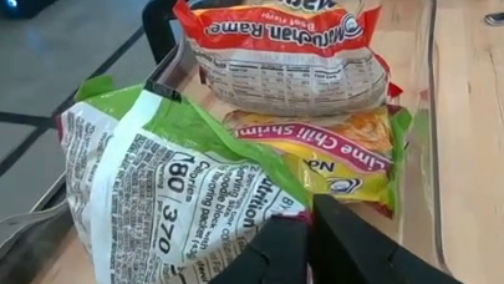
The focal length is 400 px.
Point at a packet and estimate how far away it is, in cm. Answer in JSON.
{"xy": [286, 57], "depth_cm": 23.2}
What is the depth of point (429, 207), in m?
0.258
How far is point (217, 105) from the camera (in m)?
0.375
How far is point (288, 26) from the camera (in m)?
0.232
